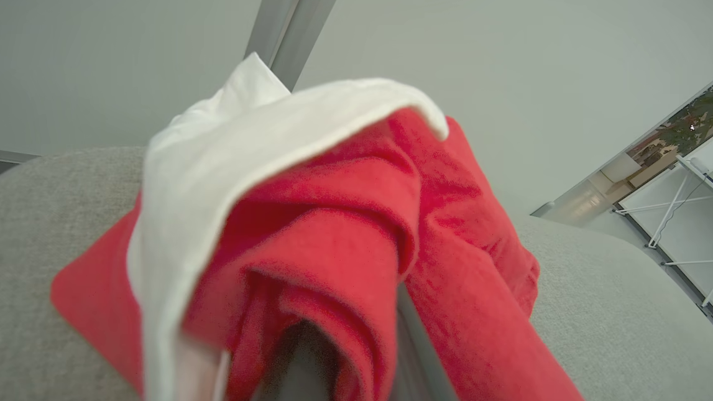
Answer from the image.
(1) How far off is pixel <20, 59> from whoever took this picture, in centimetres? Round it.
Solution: That's 30 cm.
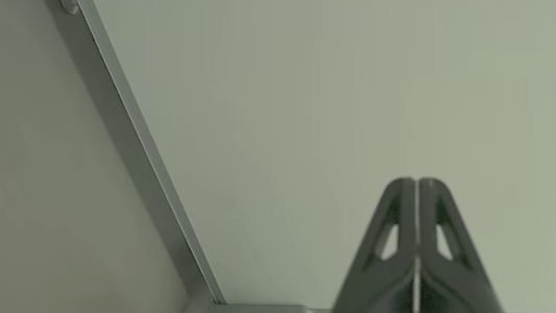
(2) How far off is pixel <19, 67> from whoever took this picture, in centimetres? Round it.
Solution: That's 67 cm.
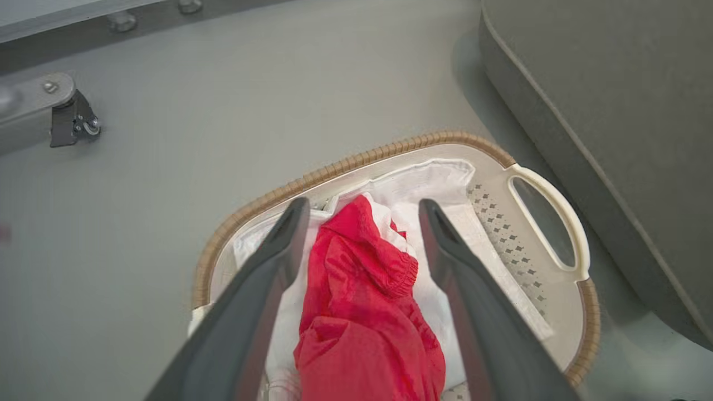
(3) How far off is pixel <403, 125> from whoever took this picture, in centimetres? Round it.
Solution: That's 44 cm.
